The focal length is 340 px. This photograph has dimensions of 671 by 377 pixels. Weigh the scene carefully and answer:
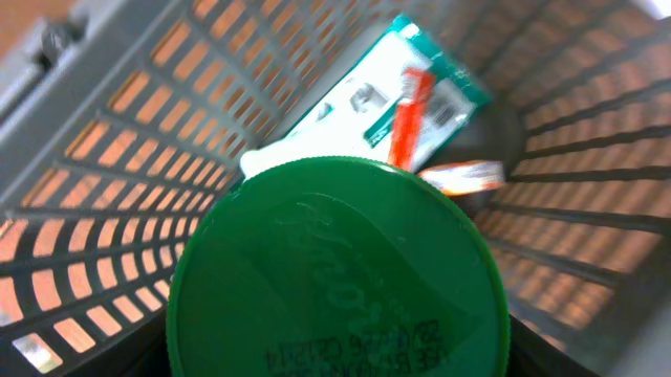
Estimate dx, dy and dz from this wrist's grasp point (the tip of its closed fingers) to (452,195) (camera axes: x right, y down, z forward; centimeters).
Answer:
(12.2, -2.7, 26.6)

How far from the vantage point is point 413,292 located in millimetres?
65

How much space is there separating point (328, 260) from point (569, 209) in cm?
24.7

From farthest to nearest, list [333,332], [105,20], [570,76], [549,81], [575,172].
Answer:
1. [549,81]
2. [570,76]
3. [575,172]
4. [105,20]
5. [333,332]

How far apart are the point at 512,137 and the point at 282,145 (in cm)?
25.4

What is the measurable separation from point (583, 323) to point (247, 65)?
27.2 centimetres

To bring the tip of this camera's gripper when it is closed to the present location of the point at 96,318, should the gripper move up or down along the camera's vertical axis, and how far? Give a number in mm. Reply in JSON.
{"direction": "down", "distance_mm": 59}

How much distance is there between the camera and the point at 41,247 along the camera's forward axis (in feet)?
0.706

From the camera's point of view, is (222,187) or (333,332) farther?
(222,187)

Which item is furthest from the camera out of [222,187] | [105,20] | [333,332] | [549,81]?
[222,187]

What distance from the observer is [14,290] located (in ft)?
0.672

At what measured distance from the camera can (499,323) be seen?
0.063 metres

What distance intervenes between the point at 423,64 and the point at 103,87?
1.021ft

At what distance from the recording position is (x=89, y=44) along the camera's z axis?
153 mm

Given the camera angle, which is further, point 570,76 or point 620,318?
point 570,76

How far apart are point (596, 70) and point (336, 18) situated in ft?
0.734

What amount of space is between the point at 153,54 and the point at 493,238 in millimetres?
293

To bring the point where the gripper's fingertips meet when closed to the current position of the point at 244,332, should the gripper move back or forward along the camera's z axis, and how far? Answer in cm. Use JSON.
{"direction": "back", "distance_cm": 3.2}

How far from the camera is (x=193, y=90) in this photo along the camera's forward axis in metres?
0.233

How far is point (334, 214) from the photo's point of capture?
0.222 ft

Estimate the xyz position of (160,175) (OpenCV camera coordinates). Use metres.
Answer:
(-0.142, -0.011, 0.272)

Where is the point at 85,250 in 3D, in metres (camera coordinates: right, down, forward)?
(-0.183, 0.045, 0.244)

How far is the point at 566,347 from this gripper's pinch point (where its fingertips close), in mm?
149

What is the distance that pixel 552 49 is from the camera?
0.943ft

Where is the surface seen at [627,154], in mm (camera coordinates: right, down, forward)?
(199, -24, 231)

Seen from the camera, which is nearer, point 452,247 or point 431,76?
point 452,247

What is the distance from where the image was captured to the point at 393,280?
6.5cm
